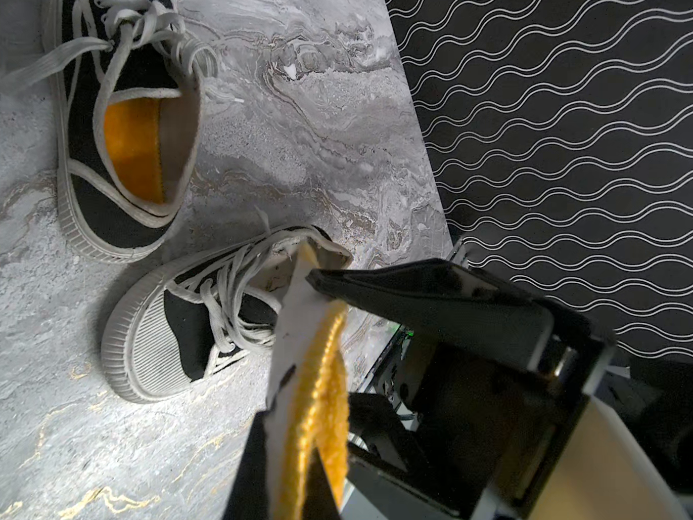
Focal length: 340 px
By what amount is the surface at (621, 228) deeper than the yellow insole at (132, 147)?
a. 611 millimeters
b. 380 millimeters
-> b.
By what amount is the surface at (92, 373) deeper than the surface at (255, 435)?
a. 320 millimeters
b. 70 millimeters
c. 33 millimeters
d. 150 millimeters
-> d.
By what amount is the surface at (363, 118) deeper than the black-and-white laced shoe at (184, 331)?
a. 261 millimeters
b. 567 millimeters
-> a.
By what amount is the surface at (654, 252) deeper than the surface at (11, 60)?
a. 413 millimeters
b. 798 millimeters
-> a.
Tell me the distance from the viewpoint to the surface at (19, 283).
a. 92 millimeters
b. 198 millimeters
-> b.
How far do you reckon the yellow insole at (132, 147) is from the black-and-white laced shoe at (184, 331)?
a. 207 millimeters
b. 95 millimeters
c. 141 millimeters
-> c.
